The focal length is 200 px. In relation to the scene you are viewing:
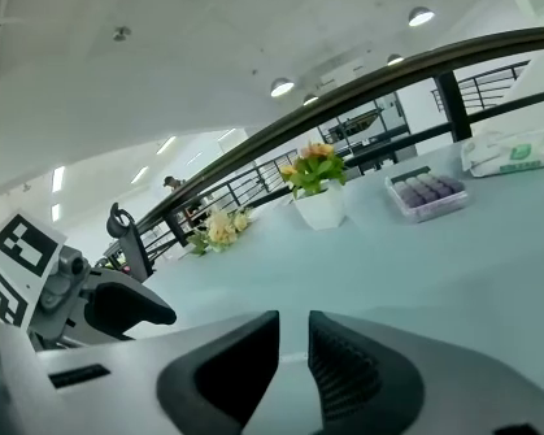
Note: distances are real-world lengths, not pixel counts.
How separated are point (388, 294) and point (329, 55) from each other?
6632 millimetres

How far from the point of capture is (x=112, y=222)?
1.014m

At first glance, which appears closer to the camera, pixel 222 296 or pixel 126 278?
pixel 126 278

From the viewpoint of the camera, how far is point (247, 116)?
4.793 m

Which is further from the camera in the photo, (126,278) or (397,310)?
(126,278)

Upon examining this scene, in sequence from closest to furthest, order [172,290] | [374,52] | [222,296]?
[222,296]
[172,290]
[374,52]

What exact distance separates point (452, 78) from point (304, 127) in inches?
19.64

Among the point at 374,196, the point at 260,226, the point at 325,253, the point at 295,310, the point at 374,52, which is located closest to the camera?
the point at 295,310

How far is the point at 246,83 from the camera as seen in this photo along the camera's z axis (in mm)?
4036

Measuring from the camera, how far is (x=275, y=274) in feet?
0.936

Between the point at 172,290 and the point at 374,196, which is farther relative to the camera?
the point at 172,290

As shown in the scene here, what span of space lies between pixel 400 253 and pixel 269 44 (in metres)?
4.813

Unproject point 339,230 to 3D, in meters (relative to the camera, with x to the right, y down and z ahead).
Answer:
(0.109, 0.021, 0.306)

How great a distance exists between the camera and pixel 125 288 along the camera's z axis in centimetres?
19.1

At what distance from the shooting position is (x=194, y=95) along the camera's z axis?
3.247 metres

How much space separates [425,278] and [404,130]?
730.0cm

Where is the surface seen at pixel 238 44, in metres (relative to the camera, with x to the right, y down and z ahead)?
(-0.709, -3.234, 2.998)

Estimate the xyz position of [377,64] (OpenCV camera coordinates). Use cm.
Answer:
(285.2, -436.0, 421.9)

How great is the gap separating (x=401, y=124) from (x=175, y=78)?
6.437 meters

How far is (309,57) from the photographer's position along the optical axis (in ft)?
13.935

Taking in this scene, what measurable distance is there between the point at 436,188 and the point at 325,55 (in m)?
6.172

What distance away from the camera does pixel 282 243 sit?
0.376 metres

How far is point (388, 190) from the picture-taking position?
1.004 feet
